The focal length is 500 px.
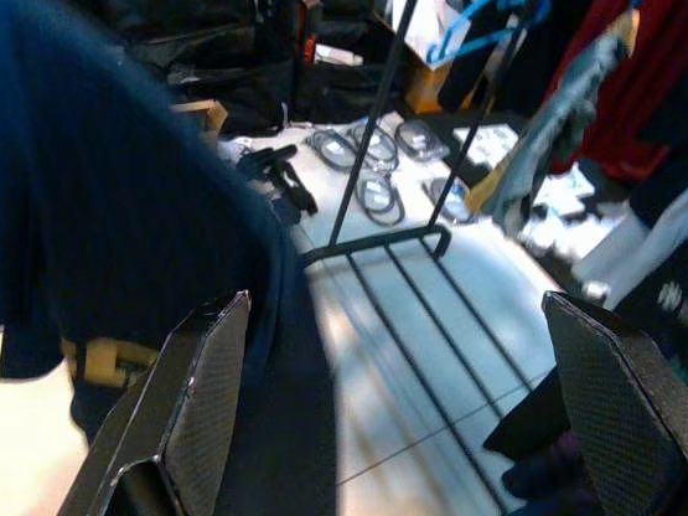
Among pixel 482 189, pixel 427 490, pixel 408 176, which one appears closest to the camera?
pixel 482 189

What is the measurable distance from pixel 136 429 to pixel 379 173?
5.037ft

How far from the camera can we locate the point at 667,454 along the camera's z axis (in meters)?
0.069

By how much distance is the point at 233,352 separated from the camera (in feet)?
0.333

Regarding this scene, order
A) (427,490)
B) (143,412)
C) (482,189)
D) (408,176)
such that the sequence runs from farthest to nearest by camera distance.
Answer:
1. (408,176)
2. (427,490)
3. (482,189)
4. (143,412)

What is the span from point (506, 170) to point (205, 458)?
1.856 ft

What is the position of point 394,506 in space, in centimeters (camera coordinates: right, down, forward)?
(9.4, 45.9, 94.2)

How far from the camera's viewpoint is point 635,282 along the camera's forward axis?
65.5 centimetres

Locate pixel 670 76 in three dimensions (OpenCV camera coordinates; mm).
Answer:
(407, -227, 610)

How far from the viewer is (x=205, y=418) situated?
0.083 meters

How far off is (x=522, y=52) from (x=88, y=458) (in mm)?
827

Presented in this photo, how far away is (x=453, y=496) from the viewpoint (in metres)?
0.975

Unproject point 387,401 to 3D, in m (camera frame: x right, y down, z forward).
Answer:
(0.092, 0.302, 1.075)

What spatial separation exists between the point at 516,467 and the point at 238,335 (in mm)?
805

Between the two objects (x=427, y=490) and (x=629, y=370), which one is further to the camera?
(x=427, y=490)

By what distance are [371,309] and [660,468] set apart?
1156mm

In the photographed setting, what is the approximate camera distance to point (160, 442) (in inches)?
2.75

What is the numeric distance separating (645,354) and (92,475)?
3.38 inches

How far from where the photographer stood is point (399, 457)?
39.56 inches

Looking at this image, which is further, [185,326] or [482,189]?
[482,189]

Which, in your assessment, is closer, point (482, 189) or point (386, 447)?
point (482, 189)

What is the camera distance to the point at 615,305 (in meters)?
0.665

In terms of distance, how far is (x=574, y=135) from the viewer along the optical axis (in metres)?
0.530
